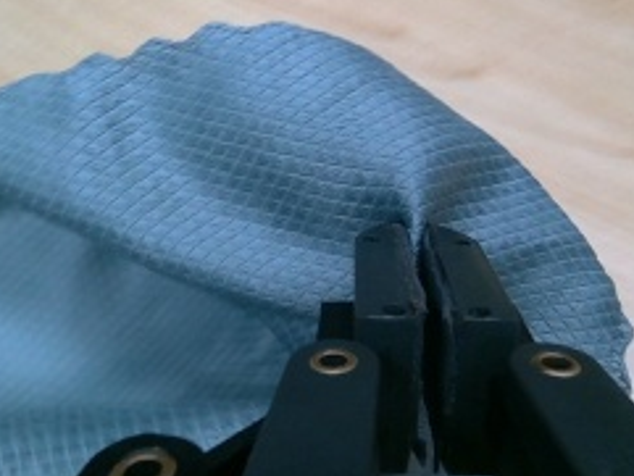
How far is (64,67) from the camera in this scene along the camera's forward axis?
210 millimetres

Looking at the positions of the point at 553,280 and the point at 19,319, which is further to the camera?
the point at 19,319

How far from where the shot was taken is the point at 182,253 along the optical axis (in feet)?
0.419

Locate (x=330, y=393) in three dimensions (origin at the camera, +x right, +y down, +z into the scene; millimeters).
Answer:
(2, 18, 65)

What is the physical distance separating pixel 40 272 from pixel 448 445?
0.392ft

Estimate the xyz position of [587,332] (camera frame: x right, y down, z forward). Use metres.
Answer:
(0.064, 0.022, 0.128)

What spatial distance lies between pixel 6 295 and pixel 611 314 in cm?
15.4

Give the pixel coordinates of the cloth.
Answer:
[206,161]

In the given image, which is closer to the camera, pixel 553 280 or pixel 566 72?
pixel 553 280

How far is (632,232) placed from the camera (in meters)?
0.164

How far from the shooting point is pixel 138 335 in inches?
5.70

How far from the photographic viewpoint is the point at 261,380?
136 millimetres

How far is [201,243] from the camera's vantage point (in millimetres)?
126

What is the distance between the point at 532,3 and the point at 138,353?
187mm

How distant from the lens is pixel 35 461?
122 millimetres

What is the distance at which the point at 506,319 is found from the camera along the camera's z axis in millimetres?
75

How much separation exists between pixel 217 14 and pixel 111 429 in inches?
6.14

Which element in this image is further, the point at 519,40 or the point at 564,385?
the point at 519,40
